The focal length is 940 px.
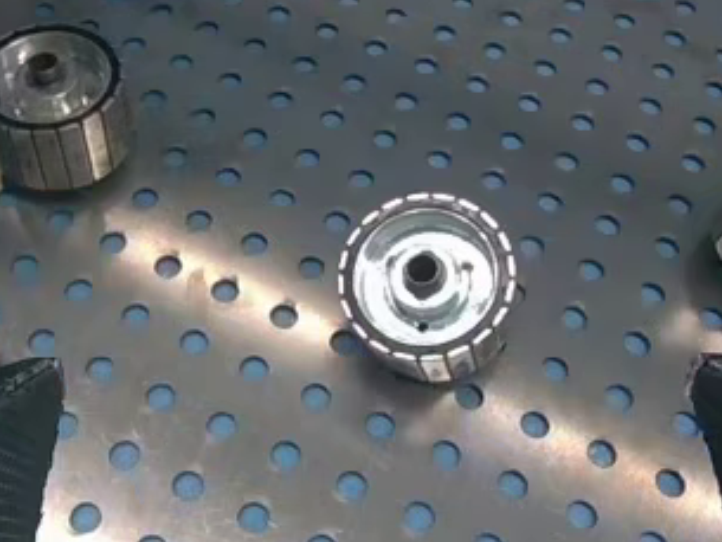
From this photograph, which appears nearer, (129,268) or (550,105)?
(129,268)

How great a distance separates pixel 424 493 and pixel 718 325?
9.4 centimetres

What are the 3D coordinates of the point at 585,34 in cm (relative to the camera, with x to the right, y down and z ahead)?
(7.0, -7.4, 30.1)

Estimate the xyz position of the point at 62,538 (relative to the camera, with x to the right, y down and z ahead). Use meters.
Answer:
(-0.064, 0.058, 0.194)

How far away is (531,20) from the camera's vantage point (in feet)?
0.988

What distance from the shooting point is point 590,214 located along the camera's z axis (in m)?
0.262

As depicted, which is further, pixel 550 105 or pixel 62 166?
pixel 550 105

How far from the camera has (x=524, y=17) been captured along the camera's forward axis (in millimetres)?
301

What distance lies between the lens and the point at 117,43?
27.3cm

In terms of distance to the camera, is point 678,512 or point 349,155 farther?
point 349,155

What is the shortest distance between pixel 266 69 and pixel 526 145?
0.078 meters

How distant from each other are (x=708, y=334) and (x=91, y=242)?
0.160 meters

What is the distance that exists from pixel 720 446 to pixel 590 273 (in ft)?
0.510

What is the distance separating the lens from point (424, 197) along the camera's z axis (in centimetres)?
21.9

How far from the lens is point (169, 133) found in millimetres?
257

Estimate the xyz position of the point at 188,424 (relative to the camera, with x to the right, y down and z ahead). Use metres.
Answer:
(-0.040, 0.036, 0.212)

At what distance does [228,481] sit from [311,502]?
0.019 metres

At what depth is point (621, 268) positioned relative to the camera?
0.833 feet

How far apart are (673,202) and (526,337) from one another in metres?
0.067

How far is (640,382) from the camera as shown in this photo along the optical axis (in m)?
0.236

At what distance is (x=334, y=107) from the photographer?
270 mm
